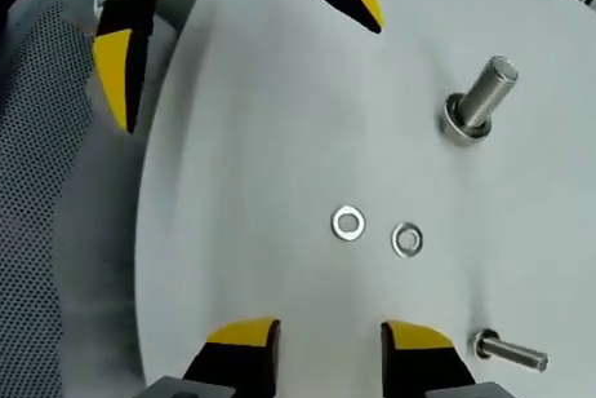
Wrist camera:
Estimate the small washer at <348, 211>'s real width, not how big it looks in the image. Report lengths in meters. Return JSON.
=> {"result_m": 0.019}
